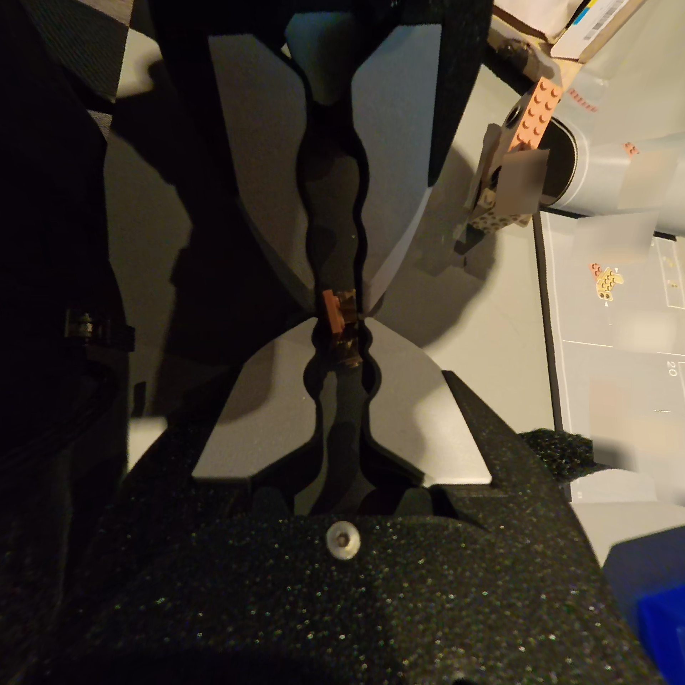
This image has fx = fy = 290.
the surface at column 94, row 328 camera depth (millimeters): 90
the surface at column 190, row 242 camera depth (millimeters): 145
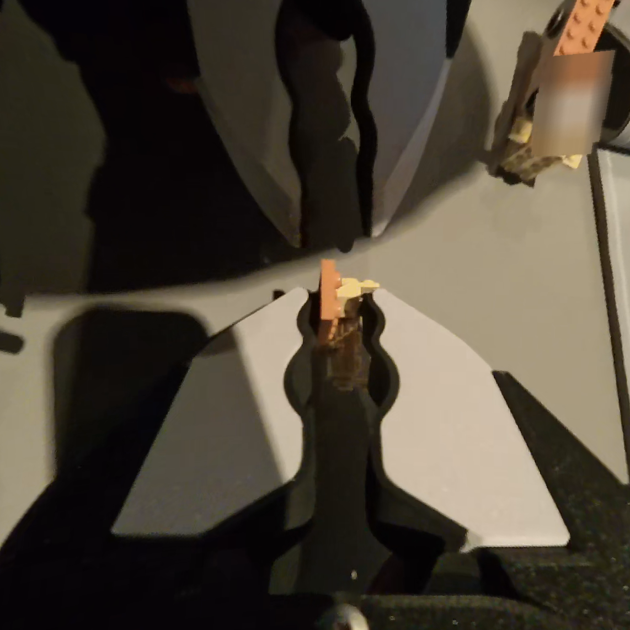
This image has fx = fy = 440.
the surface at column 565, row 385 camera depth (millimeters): 178
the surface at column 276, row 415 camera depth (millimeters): 83
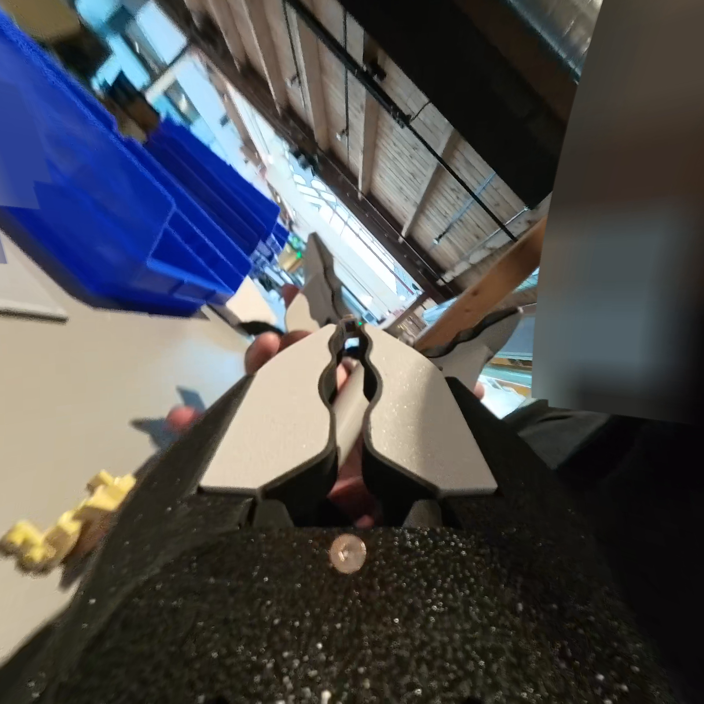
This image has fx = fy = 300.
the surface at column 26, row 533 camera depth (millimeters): 98
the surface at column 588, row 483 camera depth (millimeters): 218
